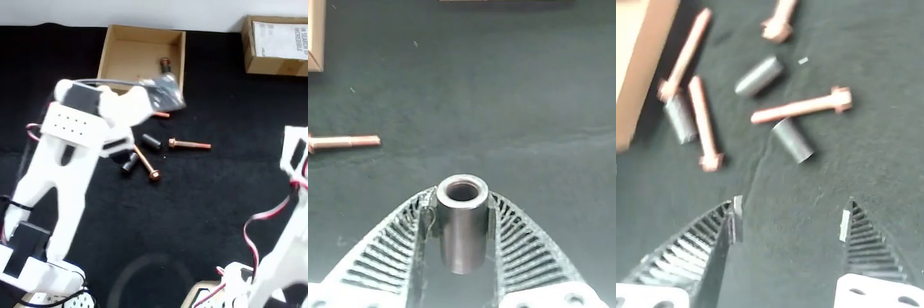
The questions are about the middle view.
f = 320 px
Tell me if the dark sleeve seen at (463, 239) is wider than 0.4 inches. (Y/N) -> Y
